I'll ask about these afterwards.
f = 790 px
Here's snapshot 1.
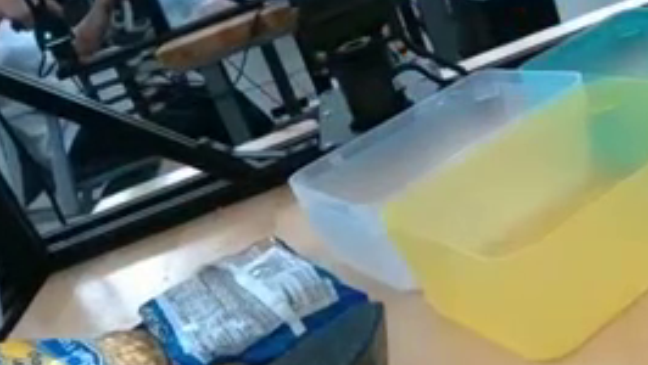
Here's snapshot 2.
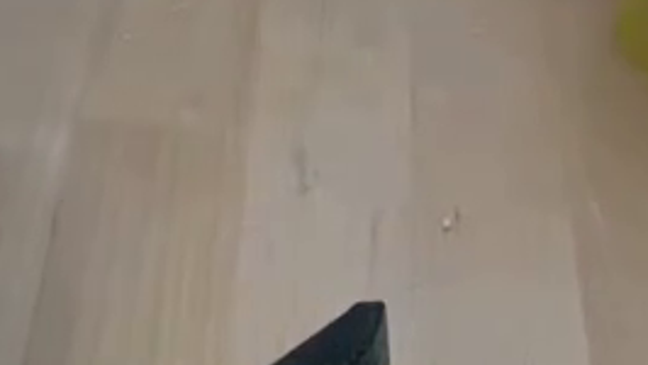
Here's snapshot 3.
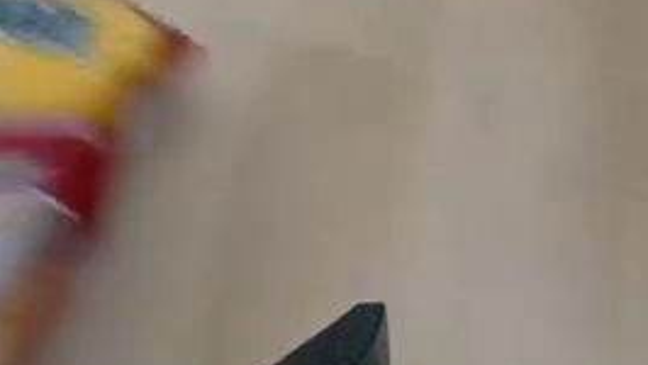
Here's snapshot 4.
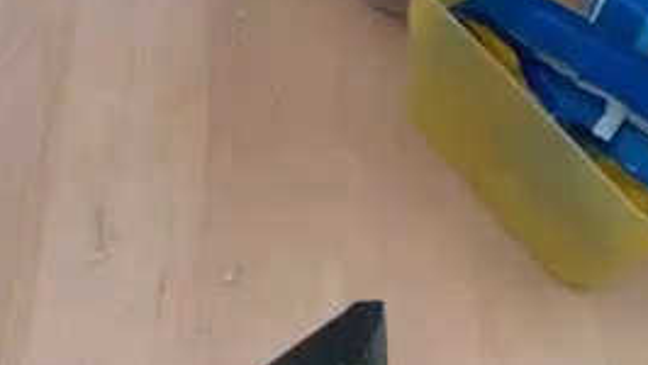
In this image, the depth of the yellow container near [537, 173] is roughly 0.258 m.
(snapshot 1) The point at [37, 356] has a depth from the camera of 0.452 m.
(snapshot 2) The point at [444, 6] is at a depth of 0.270 m.
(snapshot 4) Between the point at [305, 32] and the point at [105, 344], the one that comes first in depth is the point at [105, 344].
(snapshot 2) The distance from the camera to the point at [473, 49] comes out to 0.260 m.
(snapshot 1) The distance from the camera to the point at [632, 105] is 0.475 m.
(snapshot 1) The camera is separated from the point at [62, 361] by 0.449 m.
